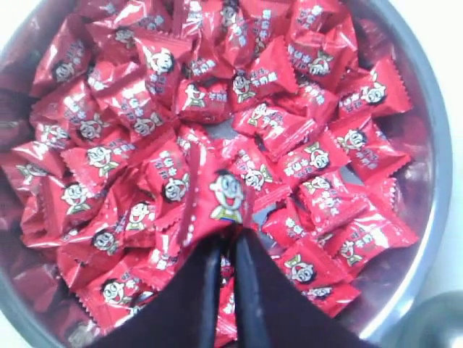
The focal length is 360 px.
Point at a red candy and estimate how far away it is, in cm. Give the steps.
Position in the image: (375, 159)
Opposite edges: (355, 117), (388, 175)
Span in pixels = √((388 − 355)² + (175 − 117)²) = 67 px
True span ≈ 3.6 cm
Distance = focal length × true span ÷ span in pixels = 360 × 3.6 ÷ 67 = 19.3 cm
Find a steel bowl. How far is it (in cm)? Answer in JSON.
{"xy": [389, 284], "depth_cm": 17.1}
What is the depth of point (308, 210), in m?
0.19
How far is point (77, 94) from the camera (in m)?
0.19
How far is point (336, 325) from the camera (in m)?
0.07
